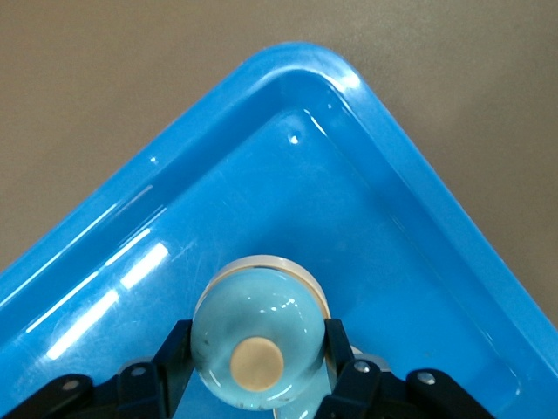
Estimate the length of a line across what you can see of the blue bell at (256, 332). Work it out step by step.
True size ≈ 5.2 cm
Endpoints: (193, 324), (322, 341)
Size in pixels = √((322 - 193)² + (341 - 324)²) = 130 px
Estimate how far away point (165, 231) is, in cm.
19.4
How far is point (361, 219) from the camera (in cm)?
19.1
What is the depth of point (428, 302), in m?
0.19
